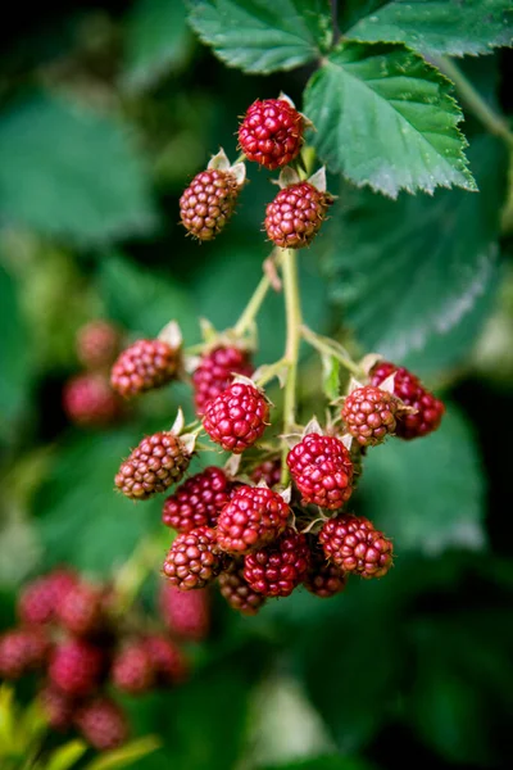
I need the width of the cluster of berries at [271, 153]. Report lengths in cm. 3.3
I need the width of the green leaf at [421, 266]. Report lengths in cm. 5.0
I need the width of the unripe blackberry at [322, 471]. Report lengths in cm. 1.6
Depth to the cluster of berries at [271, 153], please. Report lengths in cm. 25.3
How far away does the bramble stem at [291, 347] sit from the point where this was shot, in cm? 28.3
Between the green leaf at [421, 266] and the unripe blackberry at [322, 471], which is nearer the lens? unripe blackberry
